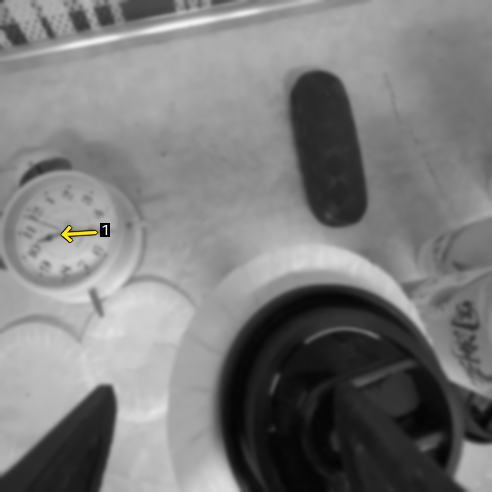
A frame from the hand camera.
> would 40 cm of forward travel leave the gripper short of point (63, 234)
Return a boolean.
false
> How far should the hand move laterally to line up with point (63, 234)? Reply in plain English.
Roughly 13.8 cm left for point (63, 234).
